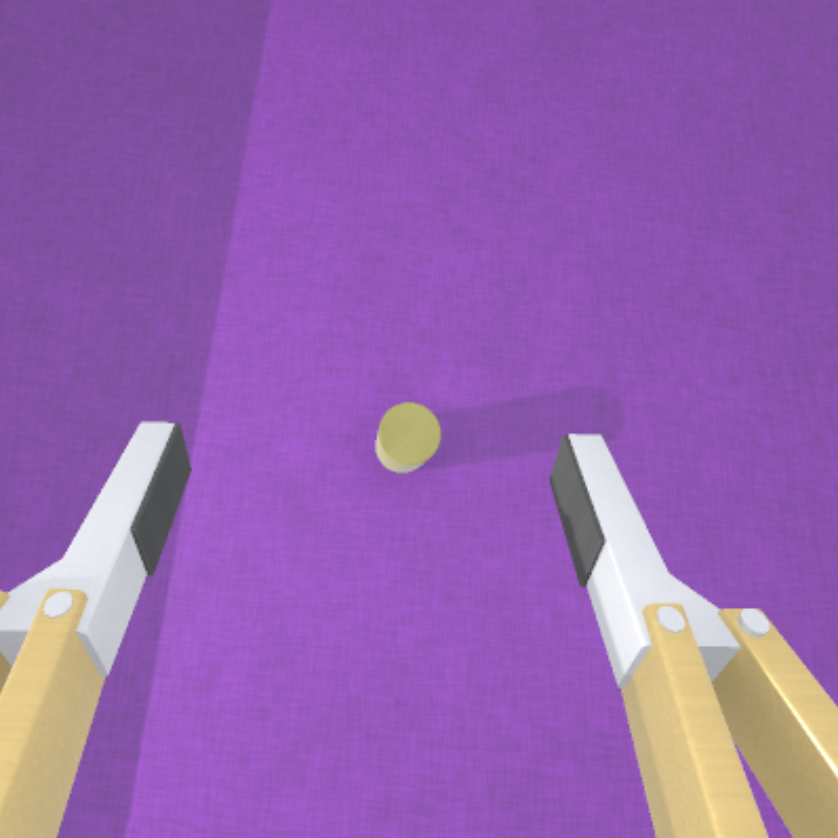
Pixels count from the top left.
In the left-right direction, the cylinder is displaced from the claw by 17 mm to the right.
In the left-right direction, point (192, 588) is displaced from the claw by 133 mm to the left.
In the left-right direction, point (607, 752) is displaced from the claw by 154 mm to the right.
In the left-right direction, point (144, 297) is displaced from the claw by 195 mm to the left.
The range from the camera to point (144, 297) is 462 mm.
